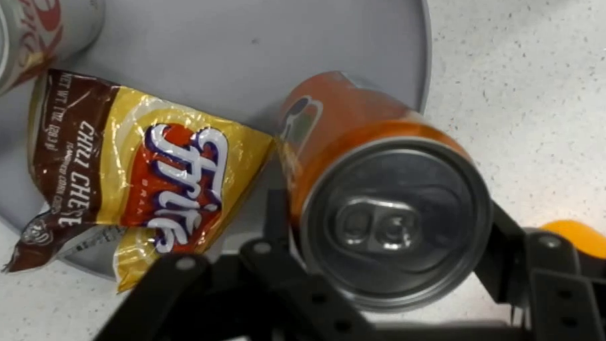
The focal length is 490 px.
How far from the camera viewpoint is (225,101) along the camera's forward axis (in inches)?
10.73

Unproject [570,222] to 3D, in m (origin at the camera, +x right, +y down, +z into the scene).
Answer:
(0.182, 0.035, 0.341)

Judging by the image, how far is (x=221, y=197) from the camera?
0.256 m

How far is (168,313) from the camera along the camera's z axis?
9.8 centimetres

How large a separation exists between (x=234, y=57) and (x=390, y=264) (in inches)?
6.17

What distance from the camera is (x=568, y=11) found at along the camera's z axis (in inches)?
10.97

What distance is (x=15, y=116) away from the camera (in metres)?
0.262

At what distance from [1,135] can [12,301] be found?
0.120 m

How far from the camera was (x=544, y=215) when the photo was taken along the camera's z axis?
33.7 centimetres

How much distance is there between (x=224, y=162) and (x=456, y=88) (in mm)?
143

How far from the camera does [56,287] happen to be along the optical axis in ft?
1.034

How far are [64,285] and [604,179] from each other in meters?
0.363

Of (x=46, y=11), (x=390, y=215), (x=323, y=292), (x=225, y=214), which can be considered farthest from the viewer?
(x=225, y=214)

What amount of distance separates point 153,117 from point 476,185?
179 millimetres

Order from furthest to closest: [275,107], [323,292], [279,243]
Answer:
[275,107], [279,243], [323,292]

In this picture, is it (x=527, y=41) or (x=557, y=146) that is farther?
(x=557, y=146)

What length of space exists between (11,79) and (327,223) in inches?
4.57

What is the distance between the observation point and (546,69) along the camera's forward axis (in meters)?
0.292

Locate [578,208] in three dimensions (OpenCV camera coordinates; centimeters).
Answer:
(18.6, 2.6, 33.8)

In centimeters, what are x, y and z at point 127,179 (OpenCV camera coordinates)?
(-9.5, 0.5, 26.0)

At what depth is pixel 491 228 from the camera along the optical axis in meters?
0.149

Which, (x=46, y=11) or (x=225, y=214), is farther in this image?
(x=225, y=214)

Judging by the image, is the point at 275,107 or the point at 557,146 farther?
the point at 557,146
